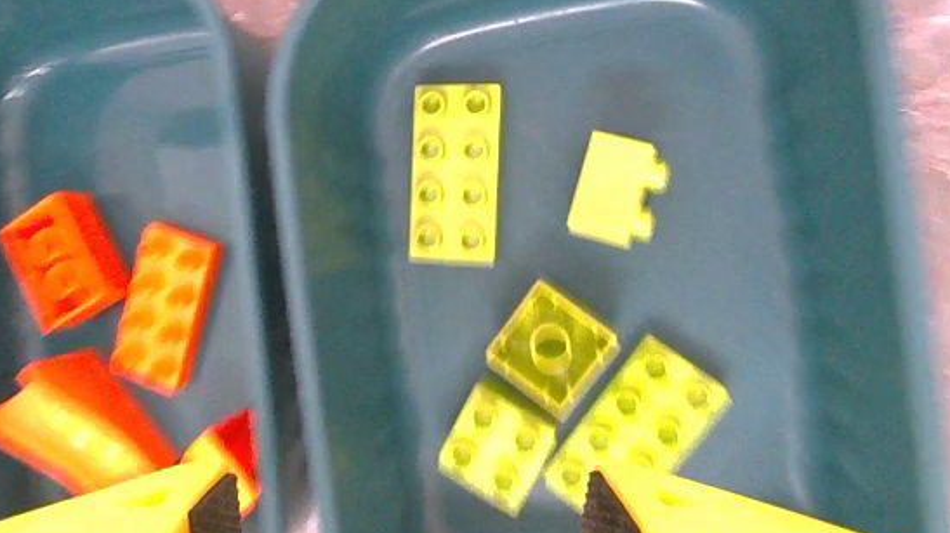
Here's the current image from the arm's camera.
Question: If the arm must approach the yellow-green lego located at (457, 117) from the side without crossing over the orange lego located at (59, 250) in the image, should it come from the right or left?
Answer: right

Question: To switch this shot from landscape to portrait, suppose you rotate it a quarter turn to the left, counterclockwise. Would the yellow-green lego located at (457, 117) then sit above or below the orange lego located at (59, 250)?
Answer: above

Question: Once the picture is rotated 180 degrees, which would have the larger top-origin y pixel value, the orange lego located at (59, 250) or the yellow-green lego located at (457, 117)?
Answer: the yellow-green lego

